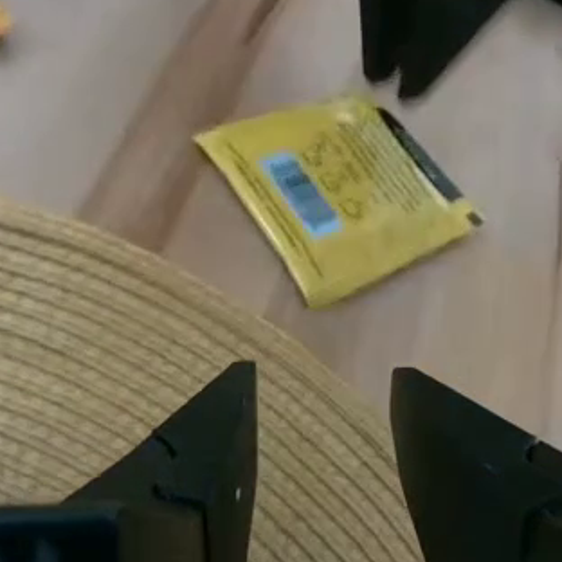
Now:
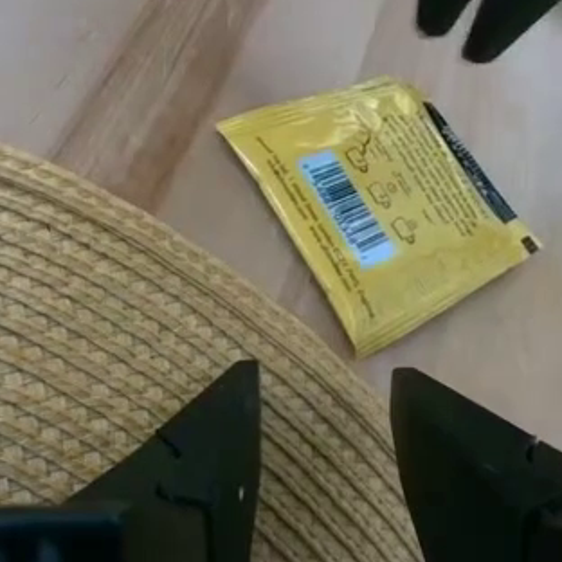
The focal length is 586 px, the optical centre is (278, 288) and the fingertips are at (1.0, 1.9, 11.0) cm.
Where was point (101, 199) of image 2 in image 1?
[119, 245]
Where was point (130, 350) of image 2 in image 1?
[147, 360]
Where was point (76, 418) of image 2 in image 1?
[106, 414]
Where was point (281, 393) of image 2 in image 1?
[270, 389]
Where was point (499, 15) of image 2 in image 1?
[432, 60]
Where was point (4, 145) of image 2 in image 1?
[46, 212]
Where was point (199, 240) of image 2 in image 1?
[198, 271]
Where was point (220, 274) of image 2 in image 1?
[216, 299]
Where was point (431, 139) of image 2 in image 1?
[383, 139]
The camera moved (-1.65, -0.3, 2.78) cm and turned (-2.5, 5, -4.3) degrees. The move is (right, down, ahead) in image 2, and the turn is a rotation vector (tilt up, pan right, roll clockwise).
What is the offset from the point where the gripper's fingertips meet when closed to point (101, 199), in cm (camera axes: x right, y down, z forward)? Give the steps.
Match in image 1: (119, 245)
Lens distortion: small
With the camera's turn undone = (119, 245) rotated by (2.5, -5, 4.3) degrees = (67, 203)
Parallax in x = 67 − 101 = -34 px
Pixels from centre = 67 − 278 = -211 px
Depth = (focal length × move right − pixels from centre × move ahead) / parallax = (586 × (-1.65) − (-211) × 2.78) / (-34) = (-966.9 − (-586.58)) / (-34) = -380.32 / (-34) = 11.2 cm
Right of the camera = (x − centre x) × depth / focal length = (101 − 278) × 11.2 / 586 = -3.4 cm
Down from the camera = (y − centre y) × depth / focal length = (199 − 288) × 11.2 / 586 = -1.7 cm
From the fingertips = (right, down, depth) − fingertips = (-3.4, -1.7, 11.2) − (1.0, 1.9, 11.0) = (-4.4, -3.6, 0.2) cm
Would closing now pinch that exact spot? no
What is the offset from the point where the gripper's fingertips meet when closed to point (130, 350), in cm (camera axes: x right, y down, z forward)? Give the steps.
Match in image 1: (147, 360)
Lens distortion: small
With the camera's turn undone = (147, 360) rotated by (2.5, -5, 4.3) degrees = (89, 323)
Parallax in x = 89 − 130 = -41 px
Pixels from centre = 89 − 278 = -189 px
Depth = (focal length × move right − pixels from centre × move ahead) / parallax = (586 × (-1.65) − (-189) × 2.78) / (-41) = (-966.9 − (-525.42)) / (-41) = -441.48 / (-41) = 10.8 cm
Right of the camera = (x − centre x) × depth / focal length = (130 − 278) × 10.8 / 586 = -2.7 cm
Down from the camera = (y − centre y) × depth / focal length = (350 − 288) × 10.8 / 586 = 1.1 cm
From the fingertips = (right, down, depth) − fingertips = (-2.7, 1.1, 10.8) − (1.0, 1.9, 11.0) = (-3.7, -0.8, -0.2) cm
Would closing now pinch that exact spot? maybe
